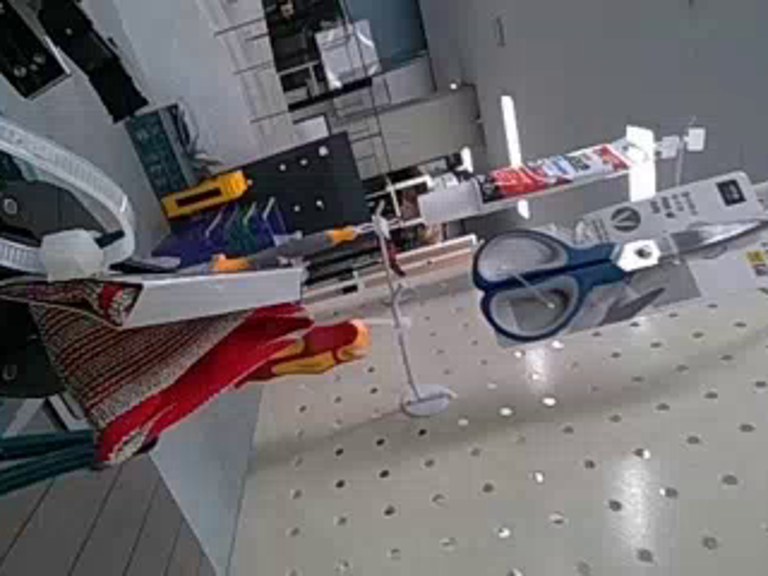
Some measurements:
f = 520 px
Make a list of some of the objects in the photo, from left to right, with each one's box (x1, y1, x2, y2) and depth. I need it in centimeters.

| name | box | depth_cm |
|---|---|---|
| yellow plastic tool | [161, 170, 250, 218] | 296.1 |
| red white glue tube | [478, 139, 648, 204] | 46.4 |

